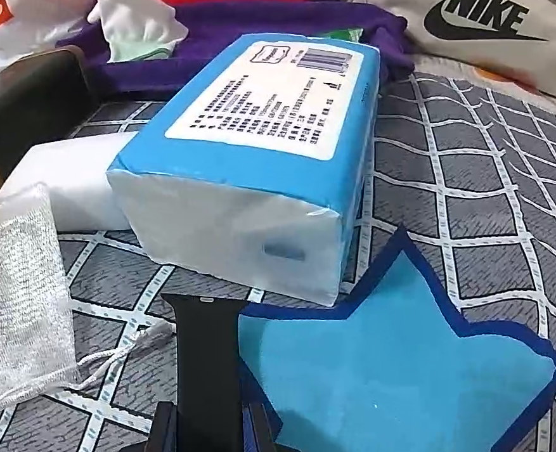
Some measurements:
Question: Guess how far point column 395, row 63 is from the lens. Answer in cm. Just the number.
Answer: 26.2

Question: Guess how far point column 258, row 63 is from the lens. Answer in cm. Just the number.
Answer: 19.2

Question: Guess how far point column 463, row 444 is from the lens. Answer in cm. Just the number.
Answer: 10.8

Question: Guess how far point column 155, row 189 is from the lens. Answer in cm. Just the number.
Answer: 13.6

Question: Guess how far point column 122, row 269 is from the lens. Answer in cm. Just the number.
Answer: 16.7

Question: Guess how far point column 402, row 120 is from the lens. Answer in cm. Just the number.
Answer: 26.6

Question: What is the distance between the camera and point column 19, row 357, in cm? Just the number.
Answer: 12.8

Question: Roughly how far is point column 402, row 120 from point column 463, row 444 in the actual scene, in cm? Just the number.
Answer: 21.7

